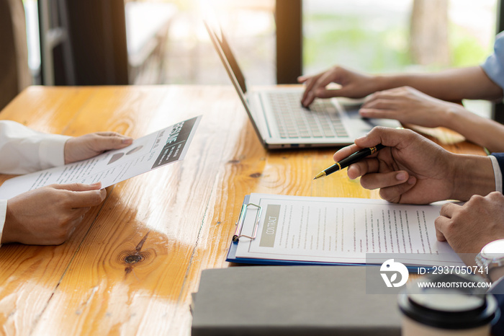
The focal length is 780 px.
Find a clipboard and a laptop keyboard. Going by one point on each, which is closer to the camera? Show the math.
Clipboard: at (280, 261), depth ≈ 90.3 cm
Laptop keyboard: at (305, 117), depth ≈ 134.7 cm
Depths: 90.3 < 134.7
Answer: clipboard
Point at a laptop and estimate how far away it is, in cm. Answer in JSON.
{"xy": [289, 111], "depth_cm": 138.4}
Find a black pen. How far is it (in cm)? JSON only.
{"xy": [350, 160], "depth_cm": 105.2}
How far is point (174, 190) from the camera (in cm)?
111.0
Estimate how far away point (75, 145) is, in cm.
116.1
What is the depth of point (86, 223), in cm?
103.0
